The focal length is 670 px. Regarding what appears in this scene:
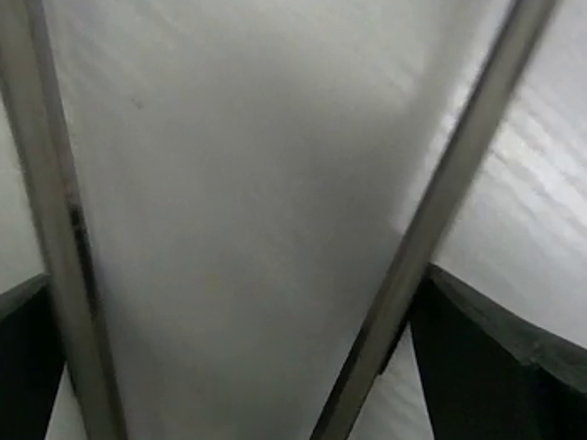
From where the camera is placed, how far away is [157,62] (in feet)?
0.440

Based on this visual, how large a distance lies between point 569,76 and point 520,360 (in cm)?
7.0

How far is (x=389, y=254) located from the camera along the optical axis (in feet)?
0.479

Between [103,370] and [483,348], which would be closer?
[483,348]

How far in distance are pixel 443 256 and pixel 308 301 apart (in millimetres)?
31

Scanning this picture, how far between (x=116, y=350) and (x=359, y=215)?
2.45 inches

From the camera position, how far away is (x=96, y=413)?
0.504 ft

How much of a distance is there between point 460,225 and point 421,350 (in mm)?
28

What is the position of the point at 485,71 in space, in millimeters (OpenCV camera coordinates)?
(39, -30, 137)

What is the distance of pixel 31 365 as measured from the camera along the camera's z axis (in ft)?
0.414

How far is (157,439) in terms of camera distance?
15.6cm

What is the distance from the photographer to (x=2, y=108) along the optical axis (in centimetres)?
13.5

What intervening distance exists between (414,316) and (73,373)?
79 millimetres

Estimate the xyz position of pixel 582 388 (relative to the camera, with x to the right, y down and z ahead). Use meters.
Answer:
(0.035, 0.020, 0.082)

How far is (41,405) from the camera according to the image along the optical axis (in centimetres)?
13.2

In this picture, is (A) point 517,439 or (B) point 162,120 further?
(B) point 162,120

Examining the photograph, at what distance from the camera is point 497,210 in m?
0.144

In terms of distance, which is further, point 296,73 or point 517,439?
point 296,73

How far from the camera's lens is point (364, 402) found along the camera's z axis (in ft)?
0.508

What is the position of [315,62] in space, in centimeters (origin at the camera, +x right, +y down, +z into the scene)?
(0.4, -3.2, 13.5)
